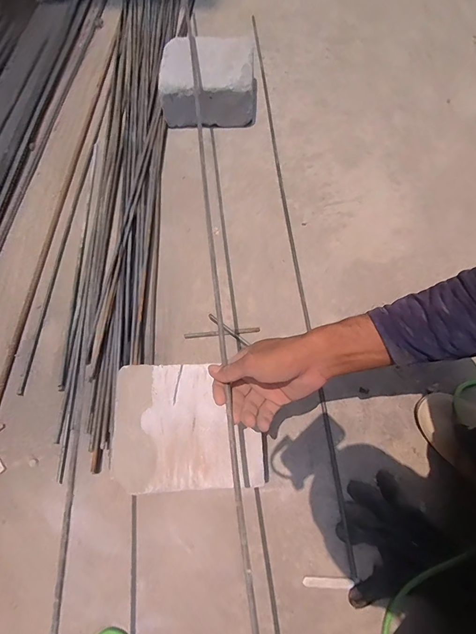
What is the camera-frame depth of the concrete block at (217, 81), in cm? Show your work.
Edges: (158, 85), (256, 85)
Actual size across the line of sight ~ 21.7 cm
Size in the image = 256 - 158 = 98 px
Focal length ~ 360 px
Depth = focal length * actual size / size in the image = 360 * 21.7 / 98 = 79.7 cm
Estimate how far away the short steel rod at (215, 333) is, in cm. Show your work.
Edges: (183, 335), (260, 329)
Actual size across the line of sight ~ 13.3 cm
Size in the image = sqrt((260 - 183)**2 + (335 - 329)**2) = 77 px
Depth = focal length * actual size / size in the image = 360 * 13.3 / 77 = 62.2 cm
